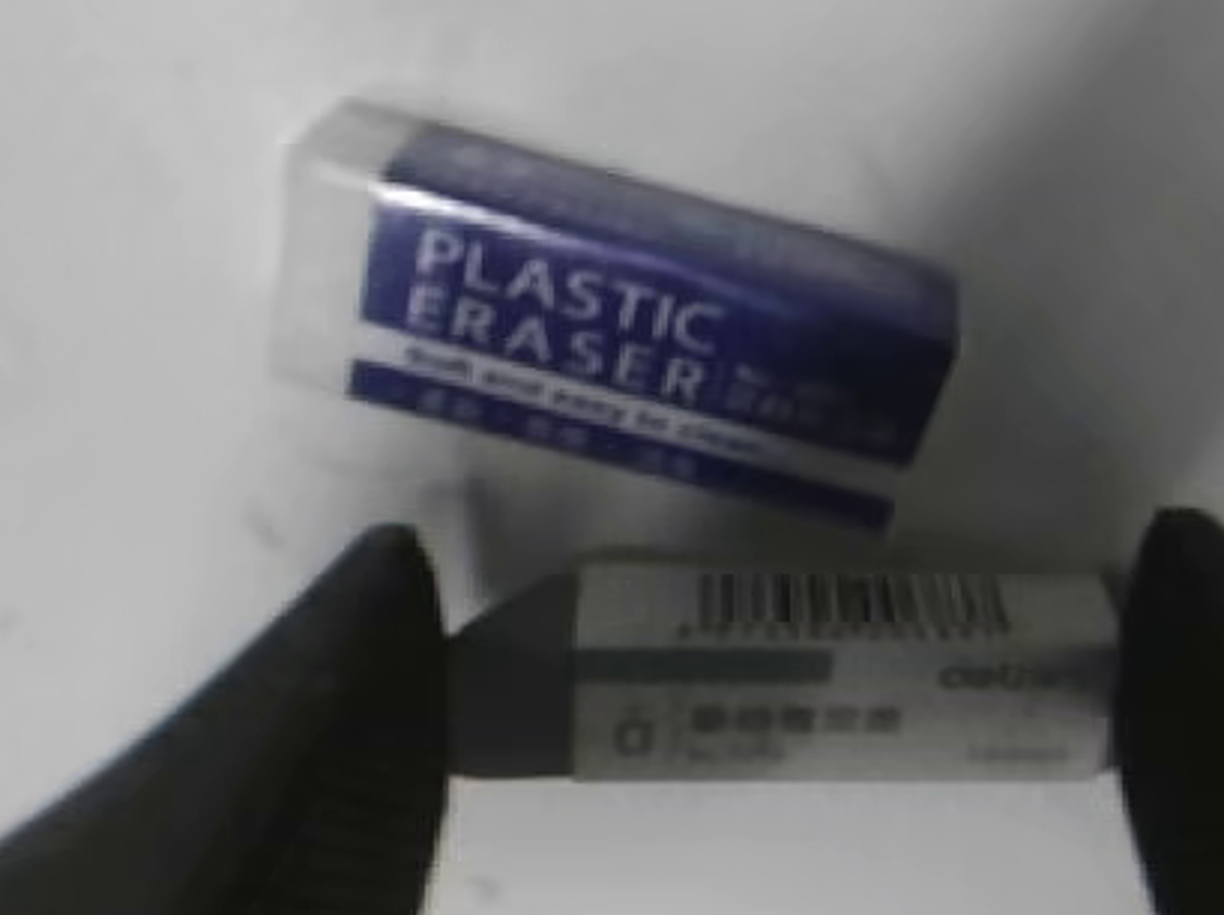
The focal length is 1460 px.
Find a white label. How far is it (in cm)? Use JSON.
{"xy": [722, 674], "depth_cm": 11.3}
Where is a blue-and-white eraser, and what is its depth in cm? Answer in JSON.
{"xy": [483, 285], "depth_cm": 10.8}
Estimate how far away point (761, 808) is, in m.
0.148
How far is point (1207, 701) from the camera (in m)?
0.100
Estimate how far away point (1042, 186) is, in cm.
11.2
